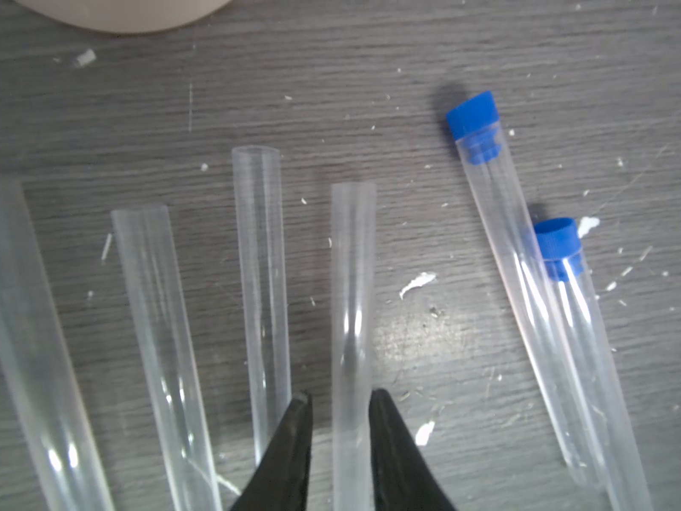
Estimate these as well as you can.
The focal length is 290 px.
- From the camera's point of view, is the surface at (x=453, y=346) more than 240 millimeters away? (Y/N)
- N
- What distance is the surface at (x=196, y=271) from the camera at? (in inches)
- 4.0 inches
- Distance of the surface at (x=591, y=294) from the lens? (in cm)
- 12.7 centimeters
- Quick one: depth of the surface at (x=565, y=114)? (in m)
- 0.115 meters
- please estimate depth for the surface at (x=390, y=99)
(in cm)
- 10.4 centimeters
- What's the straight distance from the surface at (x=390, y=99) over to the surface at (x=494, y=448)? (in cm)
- 14.4 centimeters
